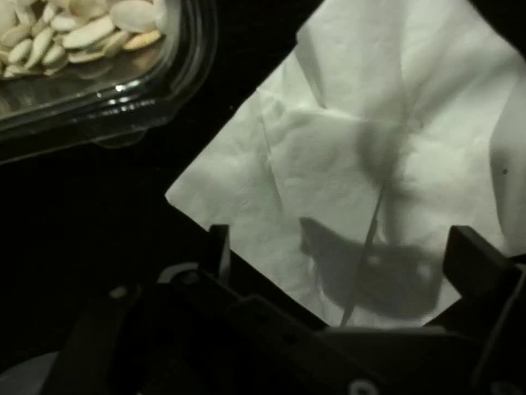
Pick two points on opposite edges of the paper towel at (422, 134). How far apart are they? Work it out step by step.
Physical size ≈ 16.4 cm
Opposite edges: (289, 296), (502, 37)
Size in the image = √((502 − 289)² + (296 − 37)²) = 335 px
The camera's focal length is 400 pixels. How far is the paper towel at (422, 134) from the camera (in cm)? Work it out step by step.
Depth = focal length × physical size ÷ size in the image = 400 × 16.4 ÷ 335 = 19.6 cm
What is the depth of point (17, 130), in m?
0.130
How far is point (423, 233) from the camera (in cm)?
21.0
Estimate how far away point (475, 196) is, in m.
0.197
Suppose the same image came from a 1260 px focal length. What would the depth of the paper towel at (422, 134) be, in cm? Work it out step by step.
Depth = focal length × physical size ÷ size in the image = 1260 × 16.4 ÷ 335 = 61.7 cm
